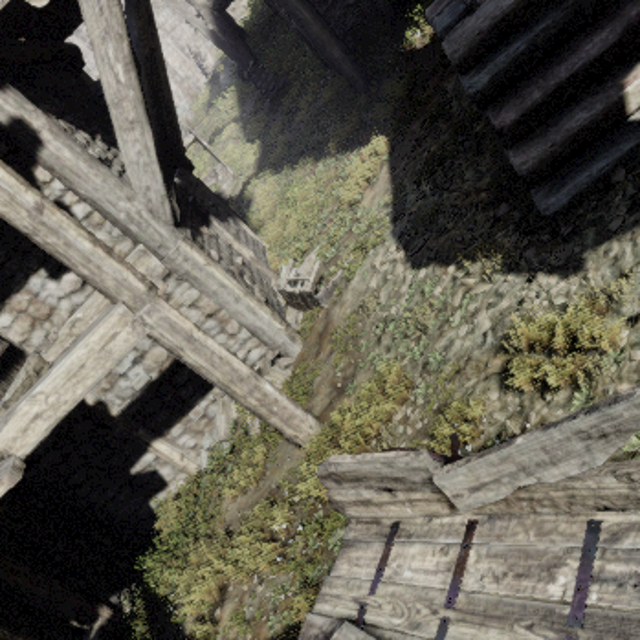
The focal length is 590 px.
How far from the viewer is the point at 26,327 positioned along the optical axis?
884 centimetres

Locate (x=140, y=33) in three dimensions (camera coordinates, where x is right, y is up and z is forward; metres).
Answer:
(-2.73, 4.38, 10.69)

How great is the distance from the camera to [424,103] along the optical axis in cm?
1099

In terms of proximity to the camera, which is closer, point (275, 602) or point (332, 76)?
point (275, 602)

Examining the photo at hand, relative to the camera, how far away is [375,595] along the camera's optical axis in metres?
3.98

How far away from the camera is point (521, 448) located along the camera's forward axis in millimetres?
2962

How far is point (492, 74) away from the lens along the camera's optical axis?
23.2ft

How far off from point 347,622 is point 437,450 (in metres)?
2.02

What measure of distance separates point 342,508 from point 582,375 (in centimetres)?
228

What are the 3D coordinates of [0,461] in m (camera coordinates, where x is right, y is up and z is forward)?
(-3.45, -1.61, 6.75)

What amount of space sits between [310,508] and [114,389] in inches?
163

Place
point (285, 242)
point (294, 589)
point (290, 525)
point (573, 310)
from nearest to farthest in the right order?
point (573, 310), point (294, 589), point (290, 525), point (285, 242)

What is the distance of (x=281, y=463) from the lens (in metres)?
7.80

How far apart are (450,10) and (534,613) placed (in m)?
8.34

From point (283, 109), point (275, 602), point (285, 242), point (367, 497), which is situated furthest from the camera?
point (283, 109)

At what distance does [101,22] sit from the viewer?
25.8 feet

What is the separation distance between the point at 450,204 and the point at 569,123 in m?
2.19

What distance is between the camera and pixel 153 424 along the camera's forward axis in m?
9.59

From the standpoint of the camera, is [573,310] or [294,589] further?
[294,589]

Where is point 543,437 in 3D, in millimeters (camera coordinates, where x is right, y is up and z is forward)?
(1156, -606, 2849)

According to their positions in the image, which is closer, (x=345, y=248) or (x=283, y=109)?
(x=345, y=248)

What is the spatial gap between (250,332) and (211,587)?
3804mm

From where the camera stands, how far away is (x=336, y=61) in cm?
1365
